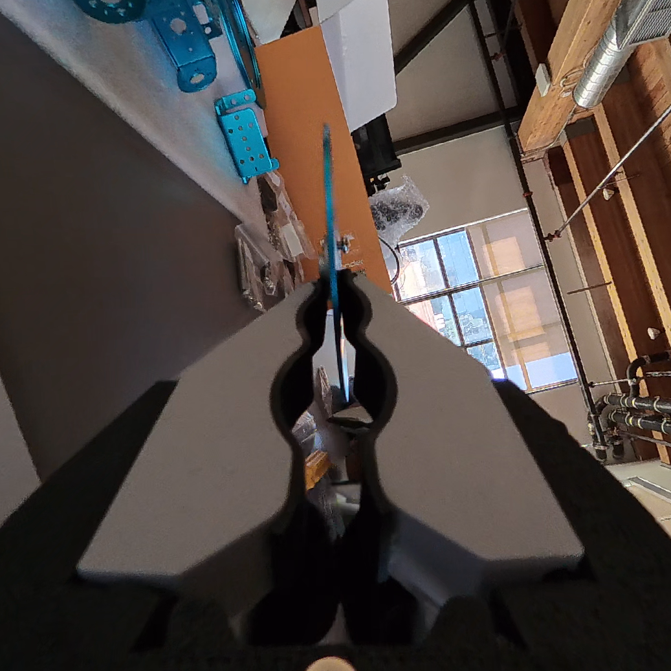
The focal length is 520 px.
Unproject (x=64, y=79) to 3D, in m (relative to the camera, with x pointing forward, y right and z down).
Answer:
(0.180, -0.094, -0.089)

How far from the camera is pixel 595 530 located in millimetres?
69

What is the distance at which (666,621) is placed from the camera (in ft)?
0.20

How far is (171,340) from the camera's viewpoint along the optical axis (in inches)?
8.26

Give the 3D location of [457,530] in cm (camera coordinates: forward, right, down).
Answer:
(6.9, 1.6, 2.5)

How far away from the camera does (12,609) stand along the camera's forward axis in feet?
0.20

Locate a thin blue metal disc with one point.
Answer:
(327, 198)

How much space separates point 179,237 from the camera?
244 millimetres

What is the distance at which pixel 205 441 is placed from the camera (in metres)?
0.08

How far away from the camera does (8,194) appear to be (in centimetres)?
13.7

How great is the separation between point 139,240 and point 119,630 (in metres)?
0.17

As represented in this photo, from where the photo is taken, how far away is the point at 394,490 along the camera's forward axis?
75 mm
